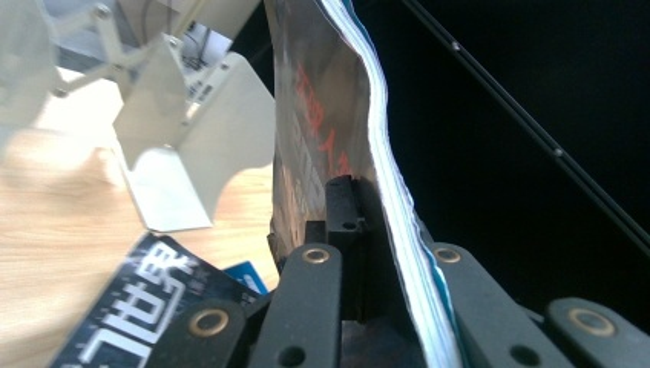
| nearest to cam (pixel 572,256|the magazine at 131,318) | magazine at 131,318 |
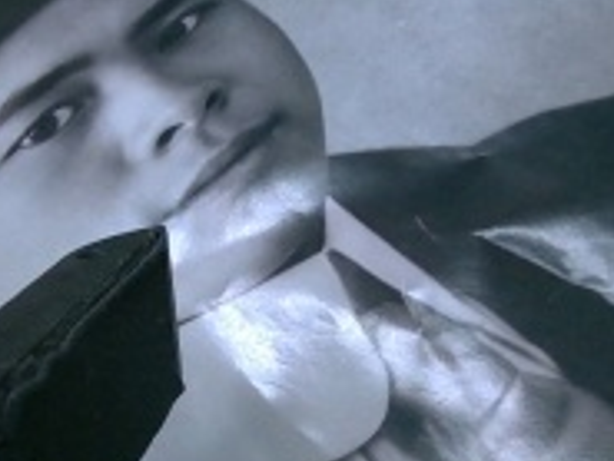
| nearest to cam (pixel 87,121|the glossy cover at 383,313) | glossy cover at 383,313 |
